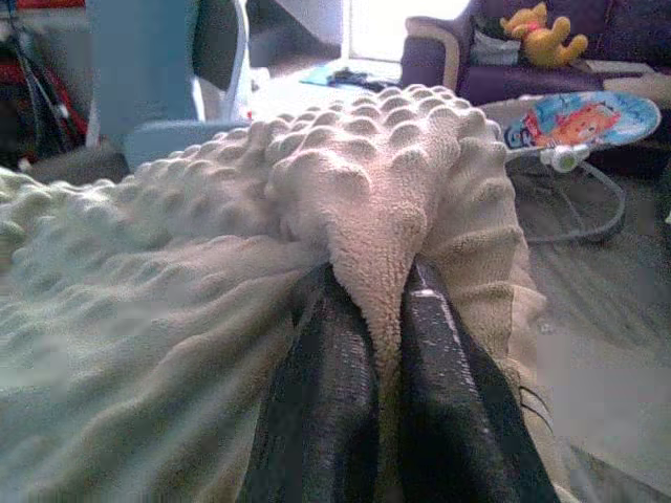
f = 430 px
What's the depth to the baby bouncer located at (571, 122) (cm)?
Around 130.0 cm.
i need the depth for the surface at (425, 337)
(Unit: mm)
Roughly 64 mm from the viewpoint.
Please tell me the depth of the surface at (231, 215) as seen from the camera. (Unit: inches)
It's 5.2 in away.
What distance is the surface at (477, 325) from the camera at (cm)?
Estimated at 9.8 cm.
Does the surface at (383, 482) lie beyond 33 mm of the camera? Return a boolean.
true
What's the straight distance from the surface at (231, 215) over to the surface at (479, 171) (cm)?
Approximately 7.7 cm.
